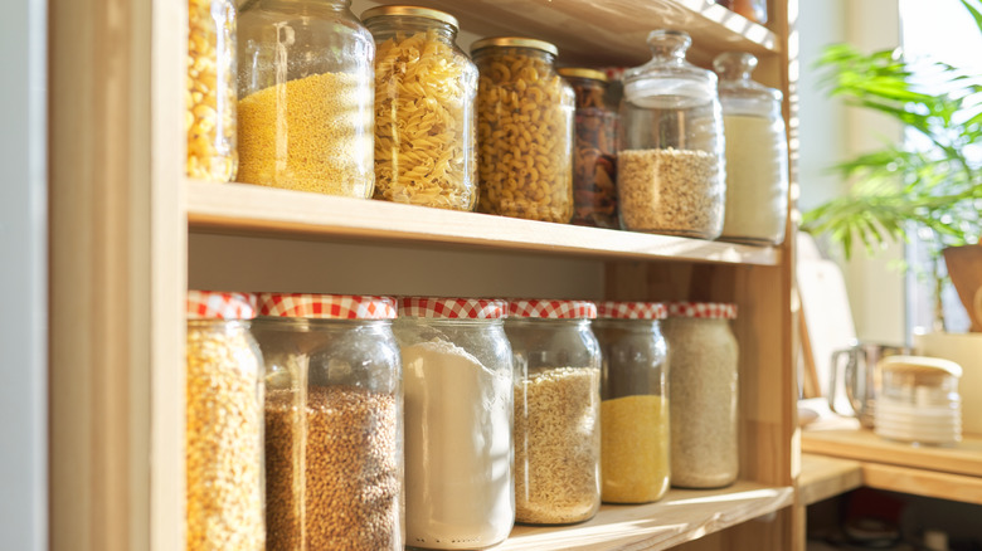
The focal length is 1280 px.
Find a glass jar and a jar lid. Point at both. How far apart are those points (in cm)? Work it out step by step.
Glass jar: pixel (555, 410), depth ≈ 103.4 cm
Jar lid: pixel (327, 306), depth ≈ 86.6 cm
Difference in the image plane ≈ 18.5 cm
Depth difference = 103.4 - 86.6 = 16.8 cm
Straight-line distance = sqrt(difference in the image plane^2 + depth difference^2) = sqrt(18.5^2 + 16.8^2) = 25.0 cm
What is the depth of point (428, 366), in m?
0.95
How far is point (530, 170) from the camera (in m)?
1.02
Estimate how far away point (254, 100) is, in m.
0.87
